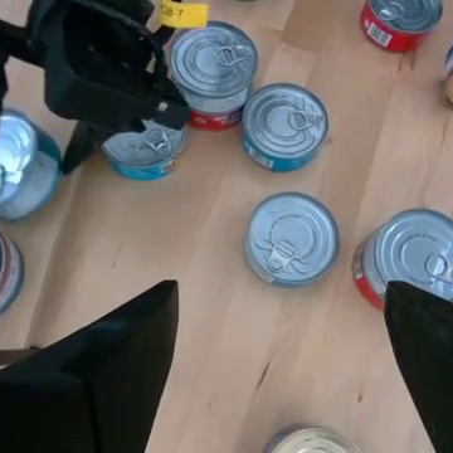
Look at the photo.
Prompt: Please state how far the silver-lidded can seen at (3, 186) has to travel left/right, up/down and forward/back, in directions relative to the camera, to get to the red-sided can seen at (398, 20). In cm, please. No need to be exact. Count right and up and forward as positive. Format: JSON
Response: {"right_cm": 36, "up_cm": 20, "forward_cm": 15}

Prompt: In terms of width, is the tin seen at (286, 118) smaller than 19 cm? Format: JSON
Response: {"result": true}

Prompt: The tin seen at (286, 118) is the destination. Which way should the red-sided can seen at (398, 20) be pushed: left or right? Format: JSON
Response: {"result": "left"}

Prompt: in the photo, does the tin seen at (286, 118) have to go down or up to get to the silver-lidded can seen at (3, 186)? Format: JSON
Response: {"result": "down"}

